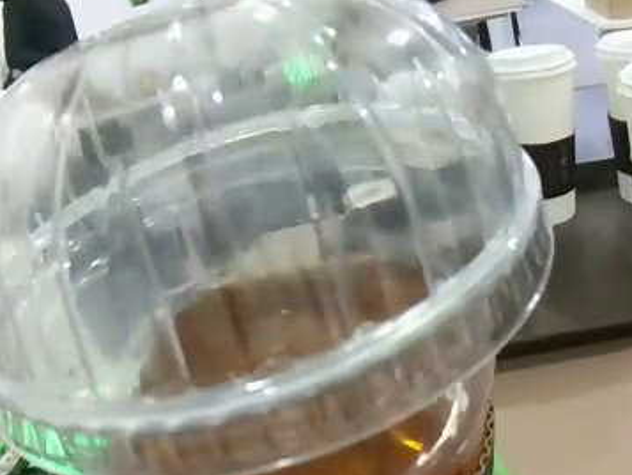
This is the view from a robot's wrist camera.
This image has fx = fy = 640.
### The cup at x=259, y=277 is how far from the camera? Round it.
about 0.07 m

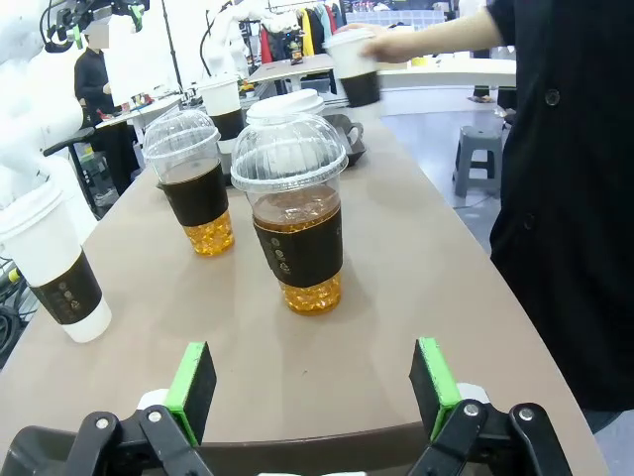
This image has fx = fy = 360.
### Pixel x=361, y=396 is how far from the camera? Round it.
about 0.26 m

